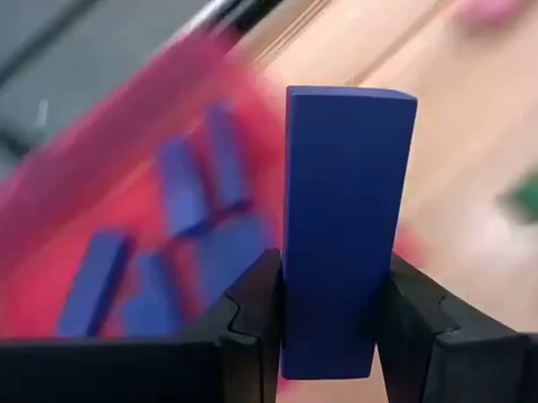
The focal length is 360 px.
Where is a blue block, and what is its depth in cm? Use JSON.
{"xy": [350, 123], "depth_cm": 6.7}
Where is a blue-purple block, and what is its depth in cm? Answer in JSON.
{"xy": [150, 312], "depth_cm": 22.5}
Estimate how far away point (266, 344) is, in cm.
6.4
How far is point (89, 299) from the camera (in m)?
0.241
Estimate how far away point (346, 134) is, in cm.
6.8
